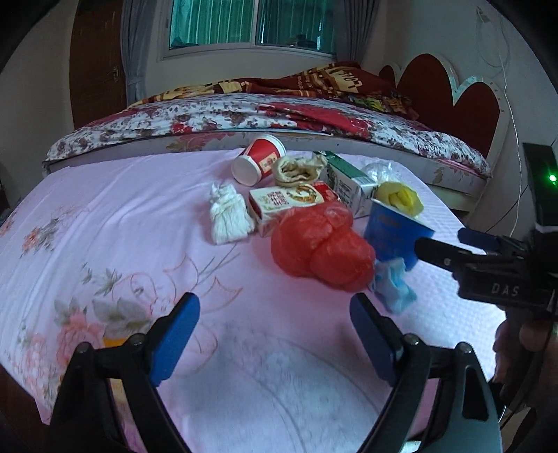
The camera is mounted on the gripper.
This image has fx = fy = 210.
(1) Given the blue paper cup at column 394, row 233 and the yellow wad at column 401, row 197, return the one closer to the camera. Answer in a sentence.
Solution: In the depth comparison of the blue paper cup at column 394, row 233 and the yellow wad at column 401, row 197, the closer one is the blue paper cup.
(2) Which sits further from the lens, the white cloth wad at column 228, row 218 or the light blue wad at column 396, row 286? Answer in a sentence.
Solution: Of the light blue wad at column 396, row 286 and the white cloth wad at column 228, row 218, the more remote from the camera is the white cloth wad.
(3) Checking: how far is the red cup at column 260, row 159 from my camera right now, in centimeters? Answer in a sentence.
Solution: The distance from the camera to the red cup at column 260, row 159 is 31 cm.
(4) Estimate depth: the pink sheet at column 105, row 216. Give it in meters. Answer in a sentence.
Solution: Looking through the camera, the pink sheet at column 105, row 216 is about 0.25 m away.
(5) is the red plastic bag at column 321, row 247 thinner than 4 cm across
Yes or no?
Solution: No.
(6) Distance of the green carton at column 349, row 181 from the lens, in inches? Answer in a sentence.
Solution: The green carton at column 349, row 181 lies at roughly 10 in from the camera.
